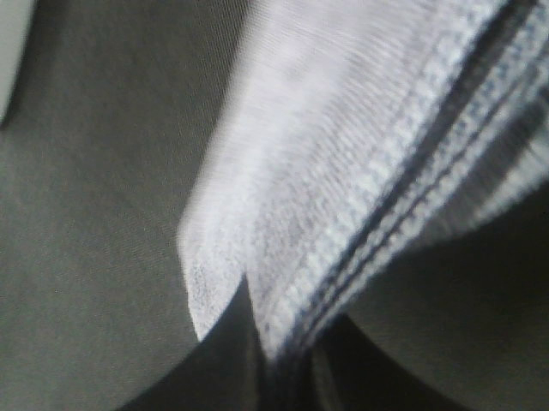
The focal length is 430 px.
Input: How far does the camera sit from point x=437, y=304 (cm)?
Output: about 19.0 cm
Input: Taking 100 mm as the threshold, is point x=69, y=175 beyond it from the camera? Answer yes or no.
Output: yes
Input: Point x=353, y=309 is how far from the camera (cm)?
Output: about 21.1 cm
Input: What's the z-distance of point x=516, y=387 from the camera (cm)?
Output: about 17.7 cm
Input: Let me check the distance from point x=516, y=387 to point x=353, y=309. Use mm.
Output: about 73 mm
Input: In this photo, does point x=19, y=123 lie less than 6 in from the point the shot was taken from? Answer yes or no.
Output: no
